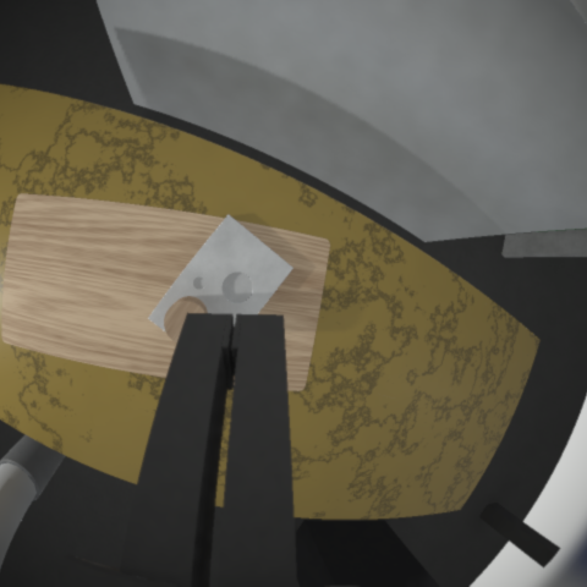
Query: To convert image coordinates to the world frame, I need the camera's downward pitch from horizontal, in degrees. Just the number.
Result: 73
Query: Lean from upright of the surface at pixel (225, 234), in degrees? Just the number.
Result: 90
